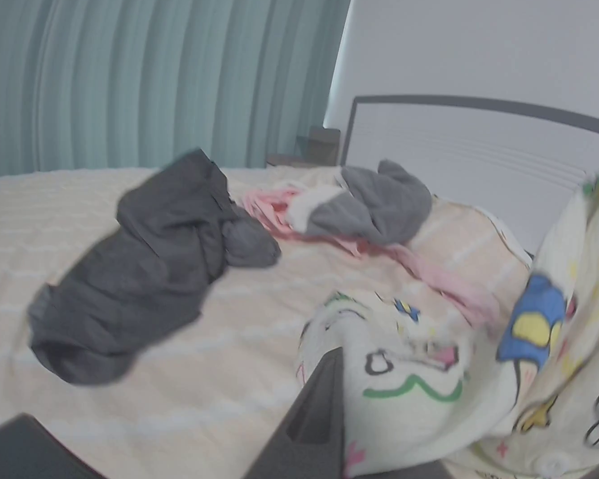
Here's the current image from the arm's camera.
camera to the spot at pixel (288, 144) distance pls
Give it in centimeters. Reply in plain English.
In camera coordinates, the spot at pixel (288, 144) has a depth of 151.8 centimeters.
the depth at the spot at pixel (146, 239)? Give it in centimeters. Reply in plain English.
Along the camera's viewing axis, the spot at pixel (146, 239) is 28.9 centimeters out.
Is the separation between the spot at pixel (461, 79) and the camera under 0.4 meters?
nope
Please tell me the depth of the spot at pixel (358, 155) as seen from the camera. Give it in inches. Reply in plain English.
Along the camera's viewing axis, the spot at pixel (358, 155) is 45.3 inches out.
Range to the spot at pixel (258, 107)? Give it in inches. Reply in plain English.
The spot at pixel (258, 107) lies at roughly 50.4 inches from the camera.
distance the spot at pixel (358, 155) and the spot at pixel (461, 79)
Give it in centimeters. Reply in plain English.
The segment joining the spot at pixel (358, 155) and the spot at pixel (461, 79) has a length of 62.9 centimeters.
